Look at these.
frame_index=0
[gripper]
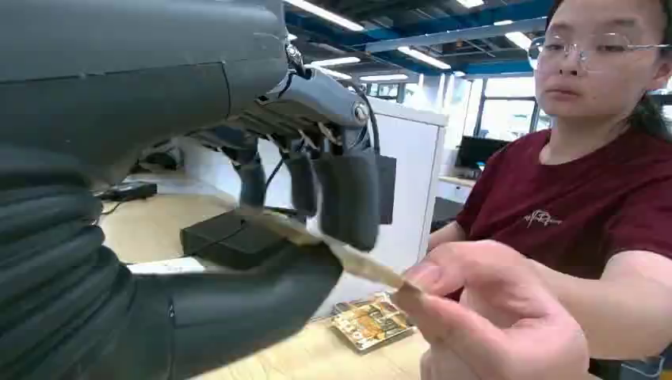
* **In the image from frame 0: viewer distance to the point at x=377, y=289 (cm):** 42.7
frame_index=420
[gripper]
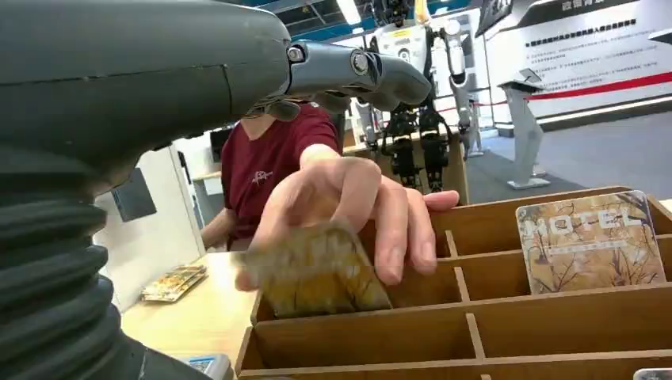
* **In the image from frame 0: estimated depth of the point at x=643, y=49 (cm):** 40.0
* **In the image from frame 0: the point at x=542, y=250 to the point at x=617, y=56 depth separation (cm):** 8.3
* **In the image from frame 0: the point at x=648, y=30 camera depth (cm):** 39.2
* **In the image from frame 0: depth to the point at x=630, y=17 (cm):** 39.1
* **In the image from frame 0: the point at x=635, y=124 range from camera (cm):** 46.8
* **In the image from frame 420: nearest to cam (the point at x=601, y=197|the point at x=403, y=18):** point at x=601, y=197
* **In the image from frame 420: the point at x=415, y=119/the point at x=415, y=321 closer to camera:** point at x=415, y=321
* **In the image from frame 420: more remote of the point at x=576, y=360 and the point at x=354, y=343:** point at x=354, y=343
